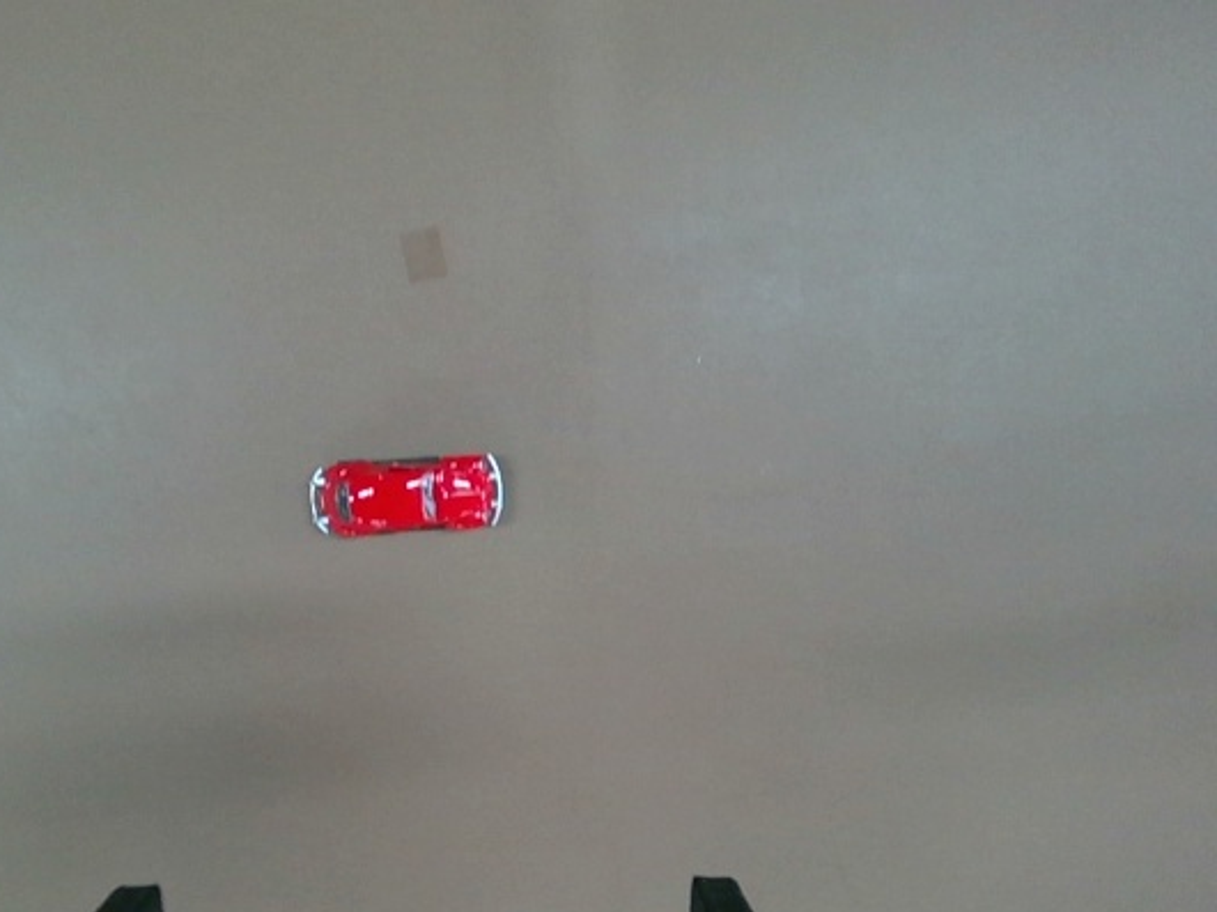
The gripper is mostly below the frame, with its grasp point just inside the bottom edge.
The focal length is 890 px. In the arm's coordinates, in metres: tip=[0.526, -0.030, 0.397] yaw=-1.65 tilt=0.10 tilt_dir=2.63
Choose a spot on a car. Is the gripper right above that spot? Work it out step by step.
Car: pixel (428, 492)
Spot straight below the gripper: (500, 544)
Offset right in the picture ≈ -0.042 m
Offset up in the picture ≈ 0.036 m
Picture right, in the arm's axes = (cos(yaw), sin(yaw)) = (cos(-1.65), sin(-1.65)) = (-0.079, -0.997)
Picture up, in the arm's axes = (-sin(yaw), cos(yaw)) = (0.997, -0.079)
Move = offset right × picture right + offset up × picture up = -0.042 × (-0.079, -0.997) + 0.036 × (0.997, -0.079) = (0.039, 0.039) m
Goal = tip + move = (0.526, -0.030) + (0.039, 0.039) = (0.565, 0.009) m
Length of the move = √(0.039² + 0.039²) = 0.055 m
Lined up (within 0.02 m)? 0.055 ≥ 0.02, so no
